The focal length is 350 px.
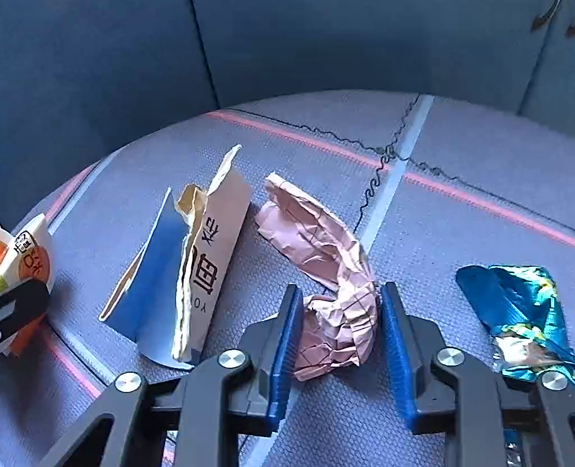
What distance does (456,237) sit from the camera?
137 millimetres

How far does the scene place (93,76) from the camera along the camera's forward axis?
0.237 metres

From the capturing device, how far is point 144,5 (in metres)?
0.200

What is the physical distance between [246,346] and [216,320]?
0.139ft

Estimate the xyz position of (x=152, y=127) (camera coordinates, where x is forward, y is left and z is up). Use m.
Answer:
(0.294, 0.128, 0.095)

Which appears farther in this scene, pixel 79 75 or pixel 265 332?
pixel 79 75

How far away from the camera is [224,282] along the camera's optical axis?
140mm

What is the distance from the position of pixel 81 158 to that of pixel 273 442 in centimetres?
31.8

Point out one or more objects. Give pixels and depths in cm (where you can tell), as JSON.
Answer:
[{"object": "purple mat", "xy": [482, 189], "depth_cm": 14.7}, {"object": "crumpled pink paper", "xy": [334, 296]}, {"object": "teal foil wrapper", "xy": [521, 319], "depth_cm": 9.7}]

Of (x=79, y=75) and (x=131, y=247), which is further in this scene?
(x=79, y=75)

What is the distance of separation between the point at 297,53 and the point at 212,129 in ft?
0.401

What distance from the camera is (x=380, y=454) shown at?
0.099 m

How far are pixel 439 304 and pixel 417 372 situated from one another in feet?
0.193

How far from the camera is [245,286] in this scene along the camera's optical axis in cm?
13.9

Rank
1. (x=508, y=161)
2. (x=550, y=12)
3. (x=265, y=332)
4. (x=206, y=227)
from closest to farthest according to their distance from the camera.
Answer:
(x=265, y=332) < (x=206, y=227) < (x=508, y=161) < (x=550, y=12)

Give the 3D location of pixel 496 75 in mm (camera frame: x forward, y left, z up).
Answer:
(297, -223, 171)

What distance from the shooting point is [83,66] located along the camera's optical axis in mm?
227

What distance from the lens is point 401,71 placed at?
0.286 metres
